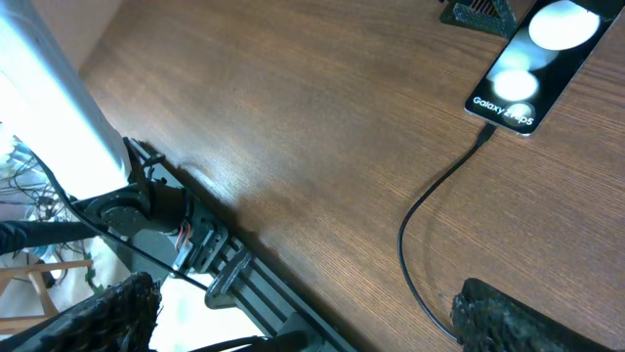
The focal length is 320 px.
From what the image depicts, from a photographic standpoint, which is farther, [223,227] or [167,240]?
[167,240]

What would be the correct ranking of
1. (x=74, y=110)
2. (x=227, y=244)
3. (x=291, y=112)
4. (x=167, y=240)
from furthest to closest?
1. (x=167, y=240)
2. (x=291, y=112)
3. (x=227, y=244)
4. (x=74, y=110)

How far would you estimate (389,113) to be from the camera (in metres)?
0.378

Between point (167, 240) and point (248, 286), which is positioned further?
point (167, 240)

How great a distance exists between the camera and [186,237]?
1.346ft

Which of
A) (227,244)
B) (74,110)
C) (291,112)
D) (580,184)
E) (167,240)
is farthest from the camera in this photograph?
(167,240)

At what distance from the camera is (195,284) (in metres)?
0.397

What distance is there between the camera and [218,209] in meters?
0.451

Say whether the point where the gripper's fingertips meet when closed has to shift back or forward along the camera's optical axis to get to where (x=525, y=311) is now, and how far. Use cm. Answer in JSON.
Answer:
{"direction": "back", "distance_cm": 2.5}

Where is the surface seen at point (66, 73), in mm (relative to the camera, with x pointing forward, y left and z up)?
(222, 172, 72)

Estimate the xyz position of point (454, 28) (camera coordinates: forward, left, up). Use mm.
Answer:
(370, -170, 172)

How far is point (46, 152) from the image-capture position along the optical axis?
24.4 cm

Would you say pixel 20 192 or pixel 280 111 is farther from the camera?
pixel 20 192

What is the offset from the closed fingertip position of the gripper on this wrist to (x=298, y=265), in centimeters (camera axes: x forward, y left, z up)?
(28.2, 1.4, -7.2)

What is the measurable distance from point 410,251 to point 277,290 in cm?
15.4

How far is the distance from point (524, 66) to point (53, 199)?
8.322ft

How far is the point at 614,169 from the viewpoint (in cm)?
27.3

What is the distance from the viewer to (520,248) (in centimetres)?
28.7

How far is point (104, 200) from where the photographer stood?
0.307 metres

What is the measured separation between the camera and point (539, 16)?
0.330m

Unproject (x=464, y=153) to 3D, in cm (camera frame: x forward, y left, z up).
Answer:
(33.0, -16.1, 2.3)

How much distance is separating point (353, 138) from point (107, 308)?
1.120 feet

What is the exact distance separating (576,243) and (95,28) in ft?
3.137

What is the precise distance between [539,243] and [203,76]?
522 mm

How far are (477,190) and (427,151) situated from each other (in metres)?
0.065

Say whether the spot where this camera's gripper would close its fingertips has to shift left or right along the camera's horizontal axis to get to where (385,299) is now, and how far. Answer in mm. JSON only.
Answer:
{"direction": "right", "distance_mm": 78}

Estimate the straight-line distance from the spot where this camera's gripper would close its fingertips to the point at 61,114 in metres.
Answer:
0.239
